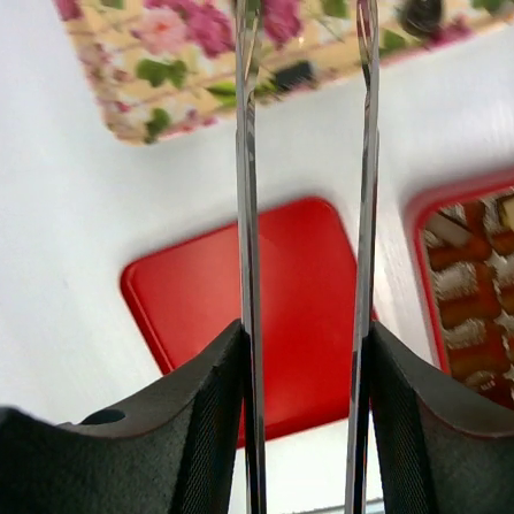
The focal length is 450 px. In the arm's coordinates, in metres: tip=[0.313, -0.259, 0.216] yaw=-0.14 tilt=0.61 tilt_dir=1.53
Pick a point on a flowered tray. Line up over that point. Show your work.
Flowered tray: at (158, 60)
Spot straight below the gripper: (326, 233)
Error right in the picture ≈ -0.117 m
Error up in the picture ≈ 0.121 m
Picture right, in the arm's axes = (cos(yaw), sin(yaw)) = (cos(-0.14), sin(-0.14)) = (0.990, -0.140)
Picture up, in the arm's axes = (-sin(yaw), cos(yaw)) = (0.140, 0.990)
Move = error right * picture right + error up * picture up = -0.117 * (0.990, -0.140) + 0.121 * (0.140, 0.990) = (-0.099, 0.136) m
New position = tip + move = (0.313, -0.259) + (-0.099, 0.136) = (0.214, -0.123) m
Length of the move = sqrt((-0.099)^2 + 0.136^2) = 0.168 m
Lined up already (within 0.02 m)? 0.168 >= 0.02, so no
